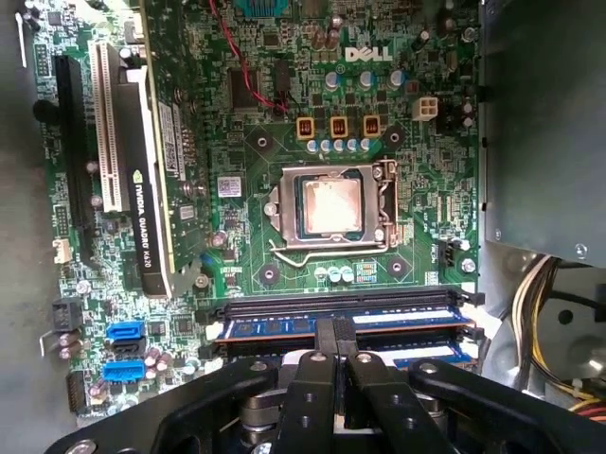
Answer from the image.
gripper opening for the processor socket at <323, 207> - 5 cm
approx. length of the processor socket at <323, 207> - 8 cm
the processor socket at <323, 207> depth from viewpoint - 21 cm
